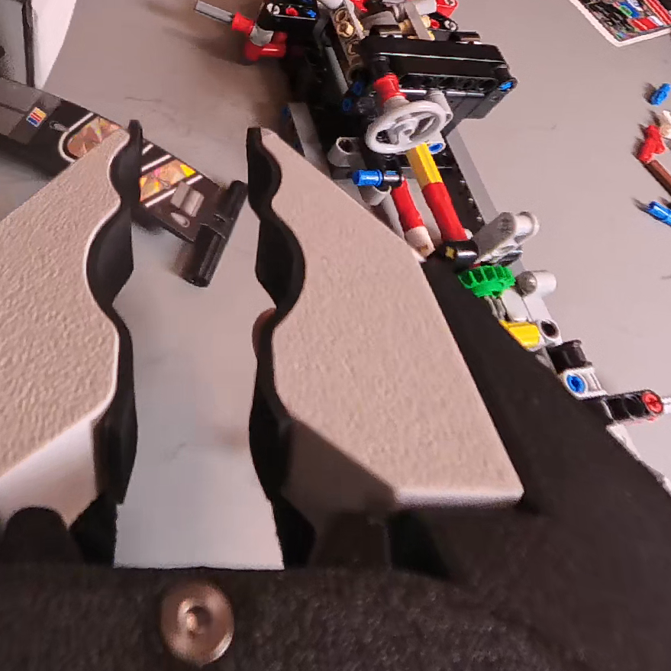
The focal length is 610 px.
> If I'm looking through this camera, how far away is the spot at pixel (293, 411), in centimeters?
8 cm
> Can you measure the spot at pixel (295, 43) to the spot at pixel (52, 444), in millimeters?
203 mm
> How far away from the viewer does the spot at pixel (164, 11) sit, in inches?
9 in
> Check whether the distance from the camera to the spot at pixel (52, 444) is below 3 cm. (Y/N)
N
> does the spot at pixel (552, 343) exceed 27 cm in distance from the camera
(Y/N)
N
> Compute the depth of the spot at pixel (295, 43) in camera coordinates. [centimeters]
22 cm
